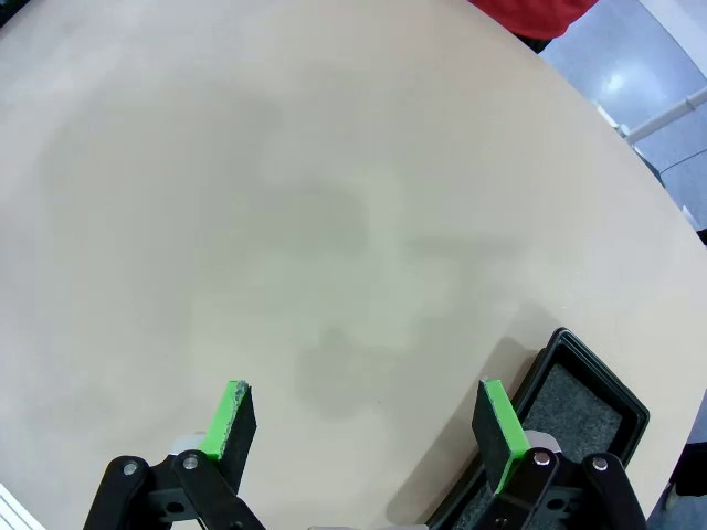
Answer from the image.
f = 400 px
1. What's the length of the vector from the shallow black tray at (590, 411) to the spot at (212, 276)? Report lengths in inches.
approximately 11.5 inches
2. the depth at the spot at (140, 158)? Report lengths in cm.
approximately 24.5 centimetres
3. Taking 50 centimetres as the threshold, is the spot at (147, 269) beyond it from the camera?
no
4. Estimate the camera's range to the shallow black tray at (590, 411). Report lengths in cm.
approximately 25.8 centimetres
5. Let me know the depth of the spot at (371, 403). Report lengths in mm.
approximately 247 millimetres
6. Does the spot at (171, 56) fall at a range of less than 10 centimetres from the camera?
no
